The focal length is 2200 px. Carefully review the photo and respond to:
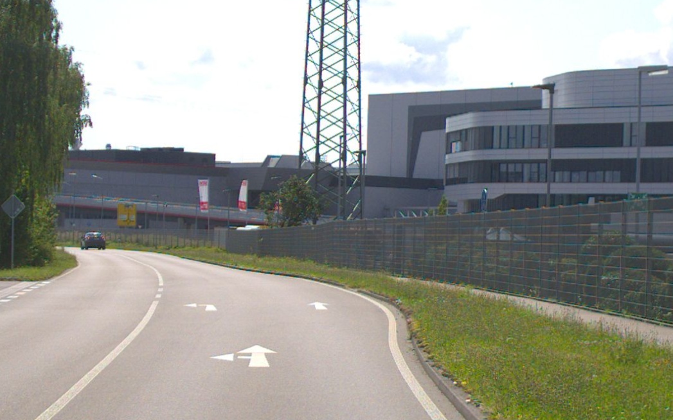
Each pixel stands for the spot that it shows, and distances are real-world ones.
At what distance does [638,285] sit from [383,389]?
1969cm

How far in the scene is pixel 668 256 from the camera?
124 feet

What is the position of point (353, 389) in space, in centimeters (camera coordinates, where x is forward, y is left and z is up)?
(2160, -17, -175)

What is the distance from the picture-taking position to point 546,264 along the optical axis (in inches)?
2073

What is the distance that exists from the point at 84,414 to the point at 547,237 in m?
34.5

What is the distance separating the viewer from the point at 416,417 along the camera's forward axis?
18.3m

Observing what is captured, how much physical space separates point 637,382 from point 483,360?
3.66 m

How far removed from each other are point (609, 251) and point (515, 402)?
85.6 ft

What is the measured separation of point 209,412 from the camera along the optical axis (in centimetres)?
1884

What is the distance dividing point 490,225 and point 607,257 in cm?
1893

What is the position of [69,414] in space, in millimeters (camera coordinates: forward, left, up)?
(18704, 2275, -1728)

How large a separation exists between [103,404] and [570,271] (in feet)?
98.8

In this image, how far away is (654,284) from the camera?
128 feet

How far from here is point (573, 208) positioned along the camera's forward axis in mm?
48637

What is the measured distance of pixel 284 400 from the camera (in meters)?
20.3

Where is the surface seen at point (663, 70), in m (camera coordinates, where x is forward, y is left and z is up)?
(68.31, -10.12, 4.27)

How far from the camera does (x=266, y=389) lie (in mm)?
21301

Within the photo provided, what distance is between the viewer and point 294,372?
80.1 ft
